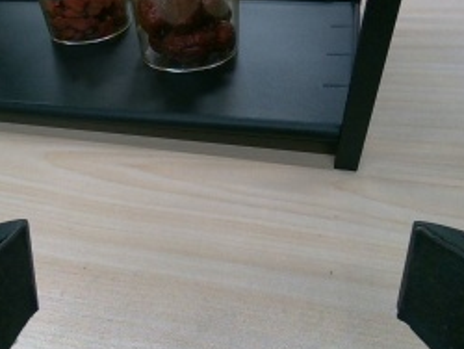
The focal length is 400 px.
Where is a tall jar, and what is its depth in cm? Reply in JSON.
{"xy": [186, 13], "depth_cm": 22.6}
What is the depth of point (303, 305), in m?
0.137
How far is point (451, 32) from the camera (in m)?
0.278
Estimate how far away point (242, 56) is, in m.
0.260
